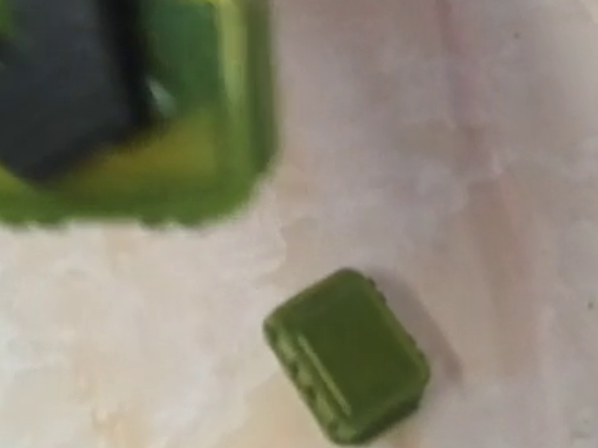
Operator: Width across the separate small green box at x=357, y=368, please. (Unit: mm) Leave out the unit.
Robot: 30
Operator: Tell me how far into the scene the separate small green box at x=357, y=368 sits, measured from the camera. (Unit: mm) Leave out the unit.
Robot: 218
